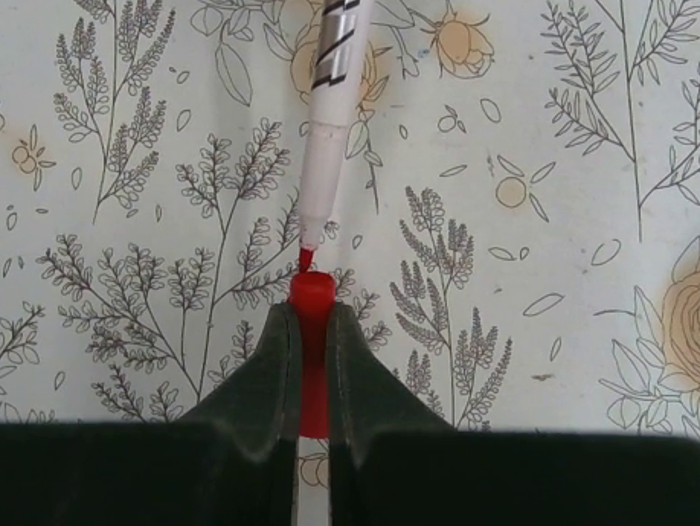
Looking through the camera, the point at column 136, row 215 is about eighteen centimetres away.
Looking through the camera, the point at column 238, row 266 is about eighteen centimetres away.
Looking through the camera, the point at column 173, row 177 is about eighteen centimetres away.
